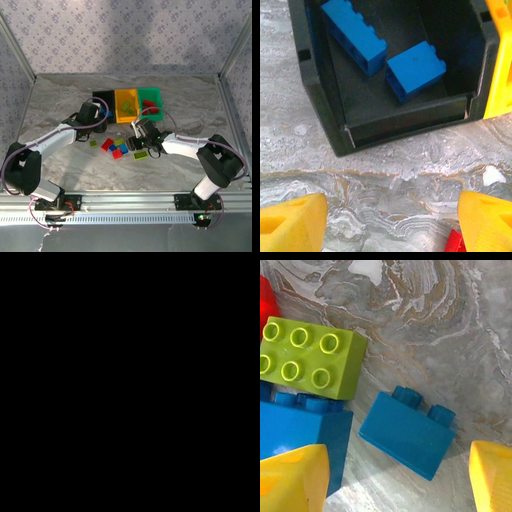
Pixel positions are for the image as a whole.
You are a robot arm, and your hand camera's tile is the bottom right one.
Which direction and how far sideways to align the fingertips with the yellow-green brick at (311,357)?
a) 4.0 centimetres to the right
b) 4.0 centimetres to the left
b) 4.0 centimetres to the left
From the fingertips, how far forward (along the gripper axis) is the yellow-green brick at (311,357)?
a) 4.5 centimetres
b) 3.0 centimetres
a) 4.5 centimetres
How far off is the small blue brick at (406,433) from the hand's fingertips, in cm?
0.9 centimetres
